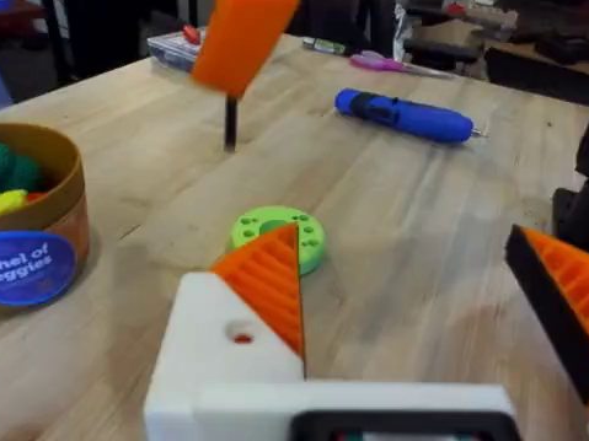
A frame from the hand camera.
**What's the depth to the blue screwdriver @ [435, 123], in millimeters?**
631

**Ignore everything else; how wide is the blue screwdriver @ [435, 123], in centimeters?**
4.2

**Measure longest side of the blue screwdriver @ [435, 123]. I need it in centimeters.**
23.4

